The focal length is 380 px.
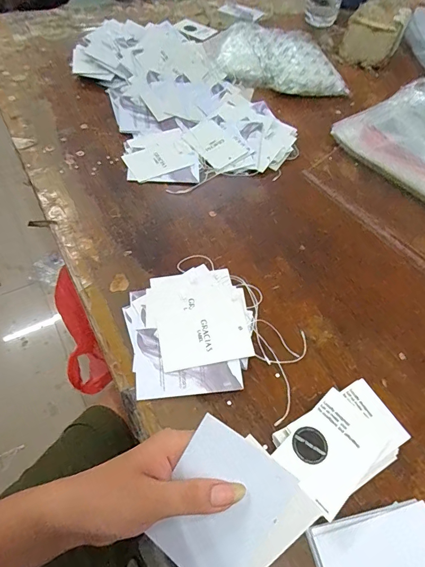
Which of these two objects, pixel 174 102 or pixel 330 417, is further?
pixel 174 102

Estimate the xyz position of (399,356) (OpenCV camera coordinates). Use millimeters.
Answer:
(199, 78, 403)

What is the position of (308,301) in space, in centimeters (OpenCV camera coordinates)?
(11.0, 2.0, 43.7)

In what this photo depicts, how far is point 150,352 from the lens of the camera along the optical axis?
0.375m

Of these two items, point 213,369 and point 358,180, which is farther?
point 358,180

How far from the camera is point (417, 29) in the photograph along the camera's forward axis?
906 millimetres

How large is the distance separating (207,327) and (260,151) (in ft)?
1.044

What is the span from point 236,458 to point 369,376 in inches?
7.87

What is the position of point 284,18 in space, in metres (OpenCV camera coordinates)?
(0.178, -0.650, 0.931)

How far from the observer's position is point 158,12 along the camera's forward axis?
2.923ft

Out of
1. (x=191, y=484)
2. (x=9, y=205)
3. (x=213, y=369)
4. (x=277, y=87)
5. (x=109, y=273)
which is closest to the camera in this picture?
(x=191, y=484)

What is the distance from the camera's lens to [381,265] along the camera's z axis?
481mm

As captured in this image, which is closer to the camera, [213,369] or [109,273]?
[213,369]

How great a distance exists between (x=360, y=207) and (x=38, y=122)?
1.671 feet

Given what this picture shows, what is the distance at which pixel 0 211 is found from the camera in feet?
4.914

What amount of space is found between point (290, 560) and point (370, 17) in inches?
36.43

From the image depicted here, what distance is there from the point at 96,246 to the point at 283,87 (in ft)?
1.524

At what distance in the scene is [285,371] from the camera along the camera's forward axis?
1.252ft

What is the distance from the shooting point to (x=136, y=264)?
17.61 inches

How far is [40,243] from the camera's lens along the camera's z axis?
1393 millimetres

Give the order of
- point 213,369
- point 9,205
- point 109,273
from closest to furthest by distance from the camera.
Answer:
point 213,369, point 109,273, point 9,205

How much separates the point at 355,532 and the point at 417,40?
1.017m

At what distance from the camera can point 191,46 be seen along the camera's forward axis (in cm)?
68.9
